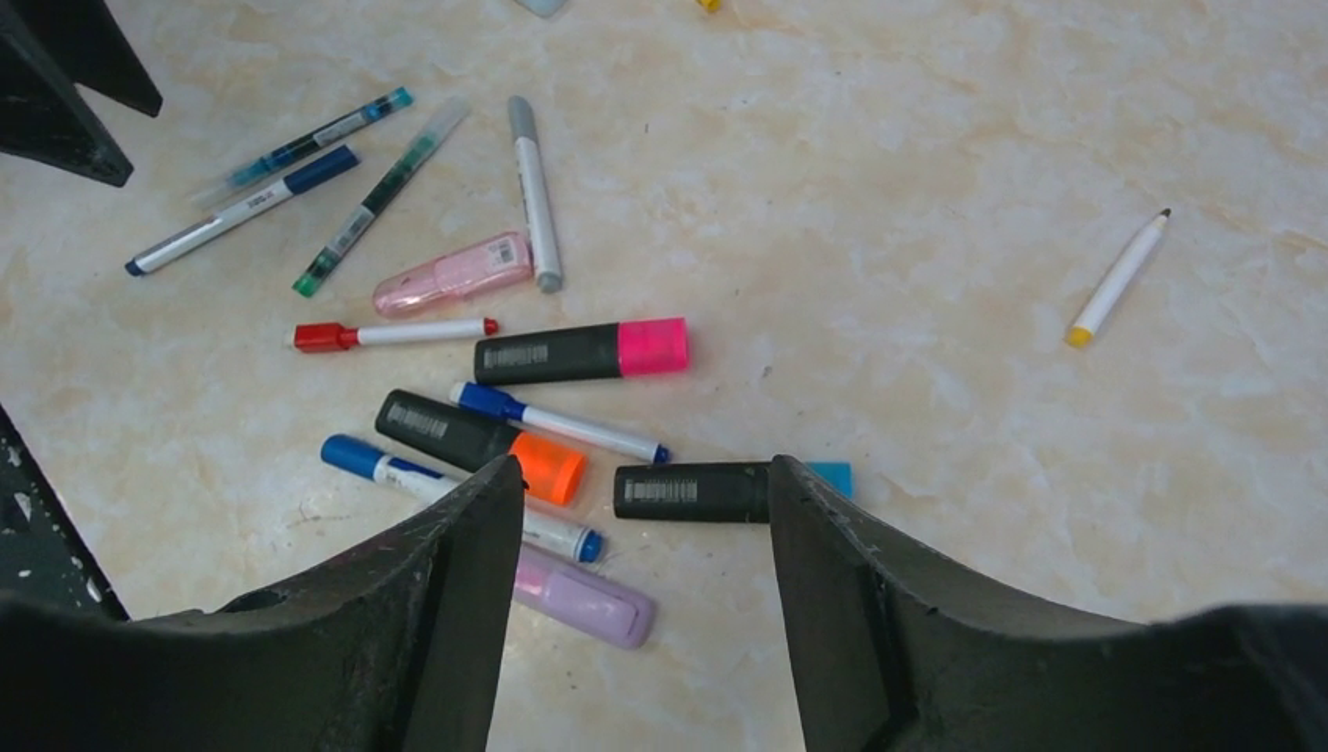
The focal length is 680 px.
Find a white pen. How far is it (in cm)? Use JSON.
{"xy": [1140, 246], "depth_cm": 32.6}
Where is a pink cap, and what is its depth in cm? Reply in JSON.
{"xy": [652, 340], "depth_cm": 32.0}
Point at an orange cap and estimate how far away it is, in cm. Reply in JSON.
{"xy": [550, 462], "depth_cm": 30.8}
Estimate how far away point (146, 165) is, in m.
0.407
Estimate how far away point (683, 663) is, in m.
0.291
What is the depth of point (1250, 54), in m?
0.355
